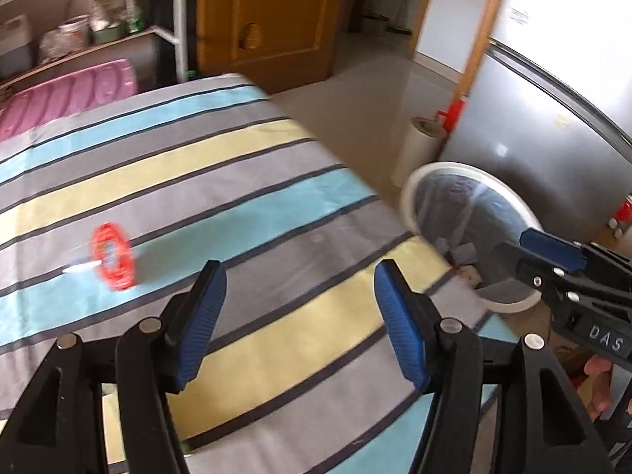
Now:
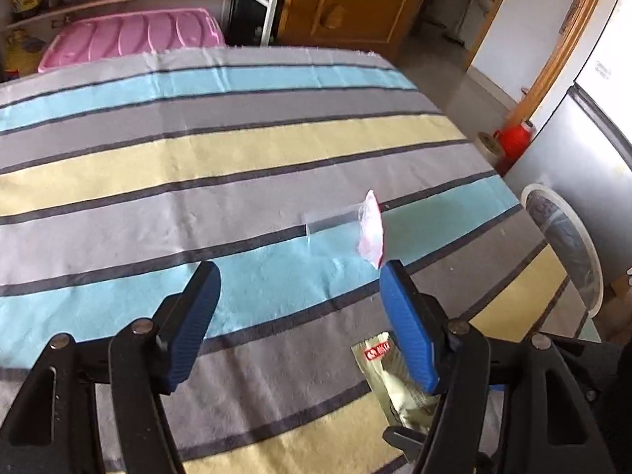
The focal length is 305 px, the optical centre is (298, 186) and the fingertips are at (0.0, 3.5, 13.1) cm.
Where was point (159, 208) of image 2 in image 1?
[8, 256]
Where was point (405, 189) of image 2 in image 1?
[188, 212]
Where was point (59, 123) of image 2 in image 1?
out of view
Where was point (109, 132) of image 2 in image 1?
out of view
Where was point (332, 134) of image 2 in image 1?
[139, 172]
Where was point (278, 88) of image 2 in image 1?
[109, 140]
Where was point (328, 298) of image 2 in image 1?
[90, 314]
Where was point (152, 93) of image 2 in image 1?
[21, 168]
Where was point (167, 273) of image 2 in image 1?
[7, 298]
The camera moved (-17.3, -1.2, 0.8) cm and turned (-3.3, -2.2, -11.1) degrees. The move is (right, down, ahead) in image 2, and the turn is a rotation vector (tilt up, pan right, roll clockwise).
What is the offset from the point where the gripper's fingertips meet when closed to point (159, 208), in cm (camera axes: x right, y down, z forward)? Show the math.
In image 1: (8, 256)
Lens distortion: too large to triangulate
Estimated depth ≈ 17.6 cm
Right of the camera ≈ -8.7 cm
Down from the camera ≈ 1.4 cm
Offset = (right, down, depth) - fingertips = (-8.7, 1.4, 17.6) - (0.0, 3.5, 13.1) = (-8.7, -2.1, 4.5) cm
Would the fingertips close on that exact spot? no
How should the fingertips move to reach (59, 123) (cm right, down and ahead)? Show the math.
In image 1: out of view, so can't triangulate
Estimated depth ≈ 19.7 cm
Right of the camera ≈ -20.5 cm
Down from the camera ≈ -5.4 cm
Offset = (right, down, depth) - fingertips = (-20.5, -5.4, 19.7) - (0.0, 3.5, 13.1) = (-20.5, -8.9, 6.6) cm
Would the fingertips close on that exact spot? no
